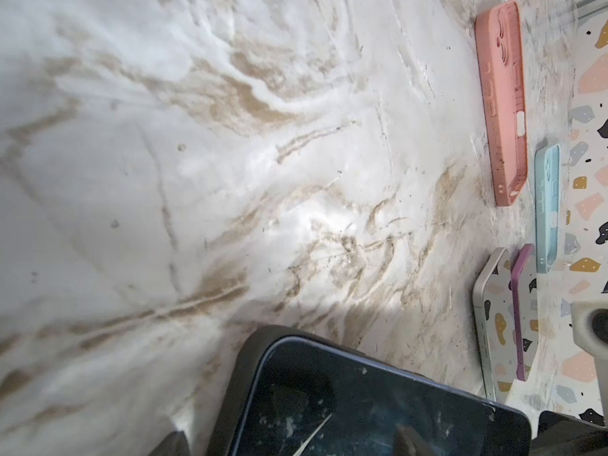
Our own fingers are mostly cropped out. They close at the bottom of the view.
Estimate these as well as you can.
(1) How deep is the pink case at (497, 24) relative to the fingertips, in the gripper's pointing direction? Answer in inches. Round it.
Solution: That'd be 9 in.
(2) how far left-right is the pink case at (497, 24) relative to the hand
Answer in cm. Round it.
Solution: From here, 17 cm to the right.
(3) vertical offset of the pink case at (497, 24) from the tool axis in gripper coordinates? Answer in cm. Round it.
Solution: Move 14 cm up.
